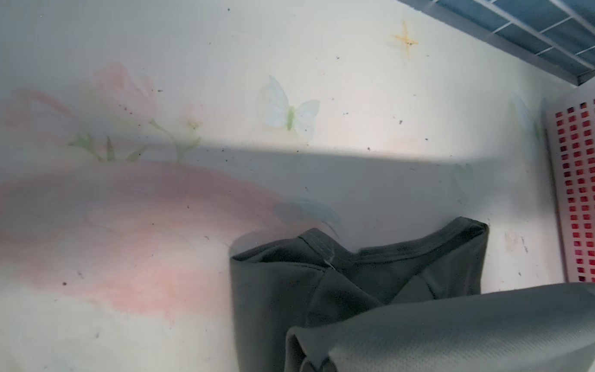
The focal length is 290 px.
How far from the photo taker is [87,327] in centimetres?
13.9

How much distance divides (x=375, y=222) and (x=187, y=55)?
6.66 inches

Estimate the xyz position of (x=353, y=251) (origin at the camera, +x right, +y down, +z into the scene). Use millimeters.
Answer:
(43, 48, 217)

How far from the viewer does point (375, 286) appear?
21.7 centimetres

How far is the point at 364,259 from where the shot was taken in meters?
0.218

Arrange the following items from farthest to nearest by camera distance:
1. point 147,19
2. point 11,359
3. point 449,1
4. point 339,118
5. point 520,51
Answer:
point 520,51, point 449,1, point 339,118, point 147,19, point 11,359

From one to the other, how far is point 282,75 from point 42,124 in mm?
132

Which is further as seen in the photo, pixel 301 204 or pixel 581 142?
pixel 581 142

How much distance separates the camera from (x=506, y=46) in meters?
0.403

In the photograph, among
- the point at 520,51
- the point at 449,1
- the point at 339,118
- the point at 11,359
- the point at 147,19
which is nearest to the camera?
the point at 11,359

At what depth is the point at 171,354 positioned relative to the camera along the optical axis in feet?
0.499

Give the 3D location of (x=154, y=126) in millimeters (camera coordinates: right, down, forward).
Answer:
(-77, -29, 165)

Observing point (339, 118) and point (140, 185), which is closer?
point (140, 185)

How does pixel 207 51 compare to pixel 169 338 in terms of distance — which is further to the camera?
pixel 207 51

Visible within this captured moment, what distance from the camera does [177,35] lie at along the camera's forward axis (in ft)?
0.587

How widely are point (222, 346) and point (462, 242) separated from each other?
0.760 feet

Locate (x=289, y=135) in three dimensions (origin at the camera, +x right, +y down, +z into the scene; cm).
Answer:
(-0.5, -3.2, 20.4)

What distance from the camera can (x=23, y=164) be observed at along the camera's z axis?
5.46 inches

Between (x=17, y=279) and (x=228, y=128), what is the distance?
0.118 meters

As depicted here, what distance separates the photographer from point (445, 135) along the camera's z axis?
29.2 cm

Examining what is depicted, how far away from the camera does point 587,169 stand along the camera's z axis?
1.125 feet

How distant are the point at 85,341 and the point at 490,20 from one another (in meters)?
0.492

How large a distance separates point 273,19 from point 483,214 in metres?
0.280
